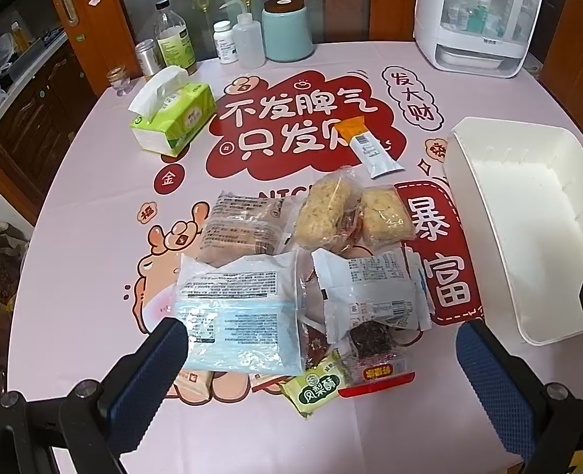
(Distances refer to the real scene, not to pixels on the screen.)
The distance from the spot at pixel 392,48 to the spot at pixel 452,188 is forty-six centimetres.
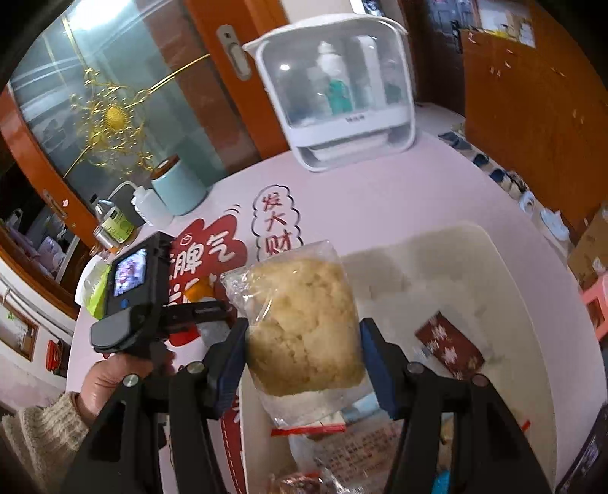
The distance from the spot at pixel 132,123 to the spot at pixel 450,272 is seventy-five centimetres.
